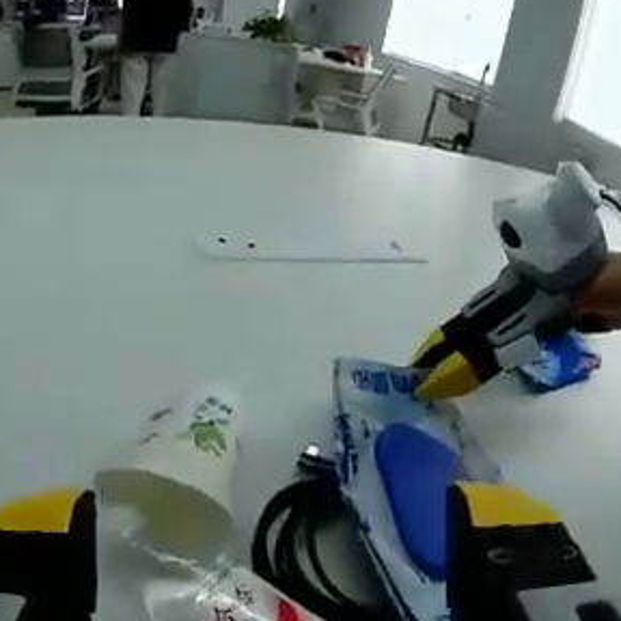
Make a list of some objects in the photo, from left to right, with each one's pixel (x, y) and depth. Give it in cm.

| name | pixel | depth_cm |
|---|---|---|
| white office chair | [59, 72] | 219.8 |
| white paper cup | [180, 468] | 19.8 |
| white office chair | [212, 76] | 148.7 |
| white plastic strip | [218, 246] | 50.3 |
| green potted plant | [268, 26] | 319.2 |
| white office chair | [356, 113] | 259.7 |
| blue snack wrapper | [566, 359] | 41.8 |

